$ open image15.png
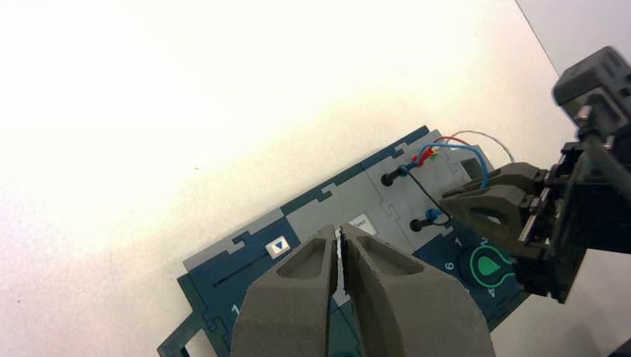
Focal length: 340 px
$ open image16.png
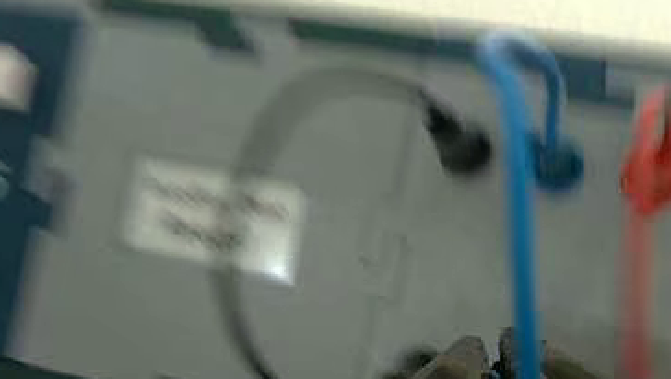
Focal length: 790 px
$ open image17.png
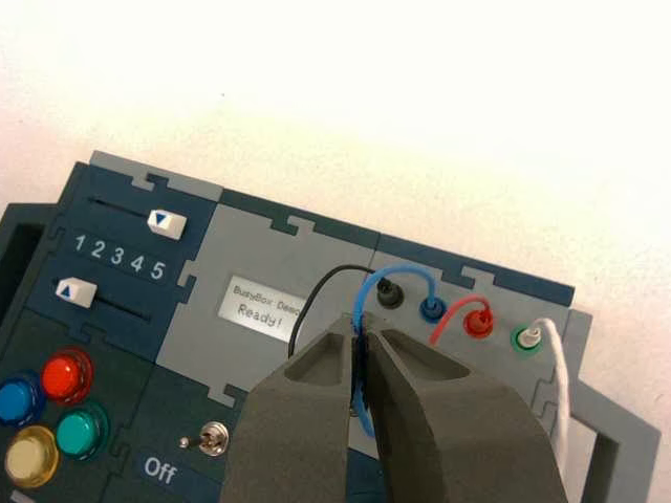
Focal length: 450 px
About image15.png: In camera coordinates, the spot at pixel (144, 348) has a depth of 0.34 m.
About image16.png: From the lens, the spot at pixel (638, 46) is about 0.26 m away.
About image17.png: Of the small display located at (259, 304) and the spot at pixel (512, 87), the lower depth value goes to the small display located at (259, 304).
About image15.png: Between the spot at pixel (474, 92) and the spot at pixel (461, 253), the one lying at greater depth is the spot at pixel (474, 92).
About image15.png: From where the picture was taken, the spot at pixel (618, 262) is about 0.52 m away.
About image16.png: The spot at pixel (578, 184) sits 0.18 m from the camera.
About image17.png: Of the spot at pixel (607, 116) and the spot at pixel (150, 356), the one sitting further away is the spot at pixel (607, 116).
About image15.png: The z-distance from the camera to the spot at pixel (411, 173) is 0.37 m.
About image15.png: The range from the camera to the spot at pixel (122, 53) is 0.41 m.
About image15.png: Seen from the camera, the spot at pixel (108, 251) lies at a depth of 0.35 m.
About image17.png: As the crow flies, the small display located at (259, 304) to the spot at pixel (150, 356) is 0.07 m.
